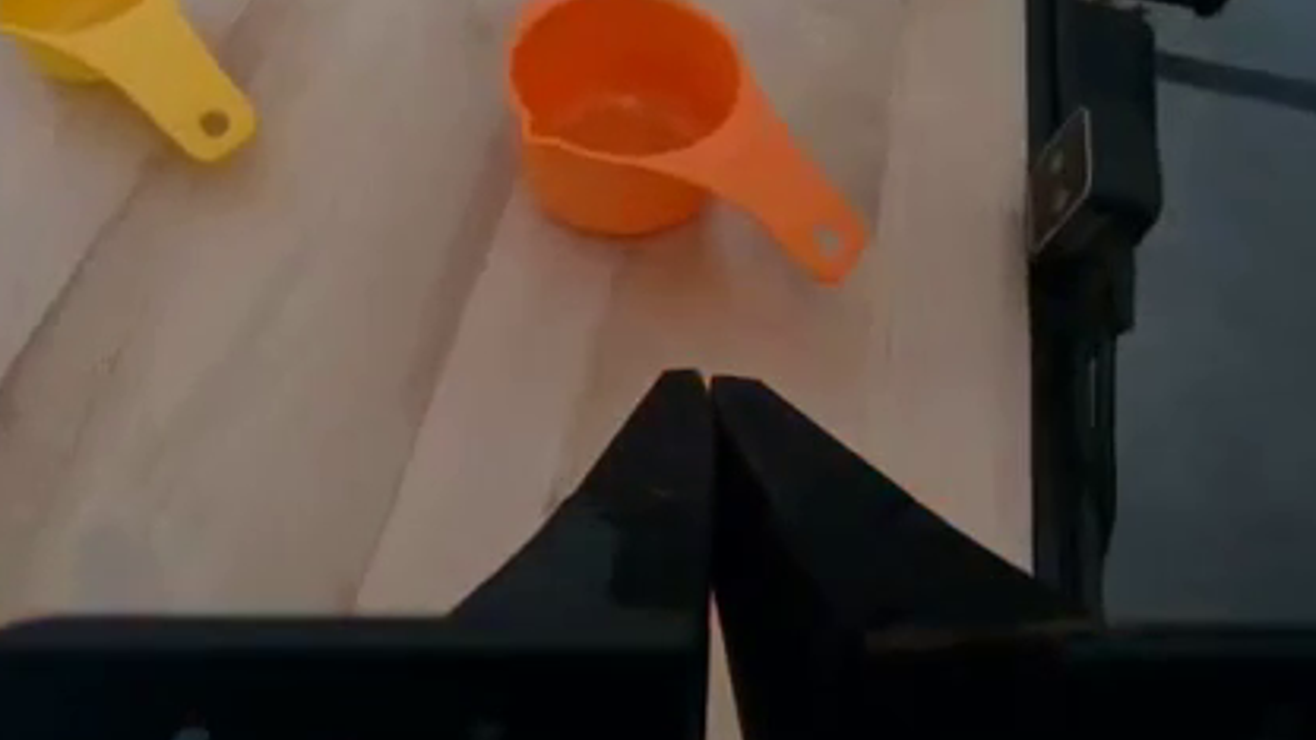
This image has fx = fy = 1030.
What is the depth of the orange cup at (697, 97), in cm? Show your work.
Actual size ~ 7.7 cm
Edge pixels: (671, 226), (713, 21)
Size in the image = sqrt((713 - 671)**2 + (226 - 21)**2) = 209 px
Distance = focal length * actual size / size in the image = 1030 * 7.7 / 209 = 37.9 cm
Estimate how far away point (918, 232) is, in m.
0.39
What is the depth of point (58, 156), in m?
0.39
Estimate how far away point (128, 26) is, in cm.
38.6
